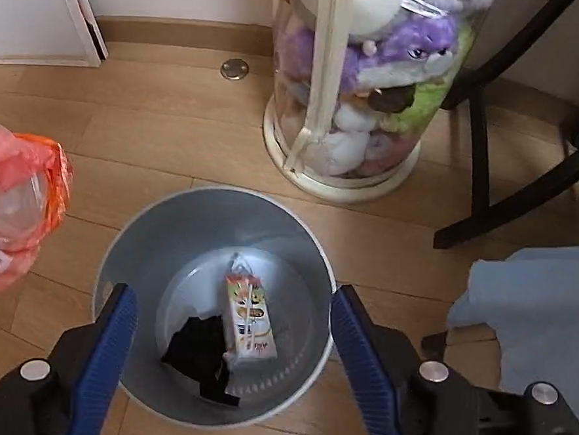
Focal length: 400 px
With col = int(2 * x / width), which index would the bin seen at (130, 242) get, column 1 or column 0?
column 0
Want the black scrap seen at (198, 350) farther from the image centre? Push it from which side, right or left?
right
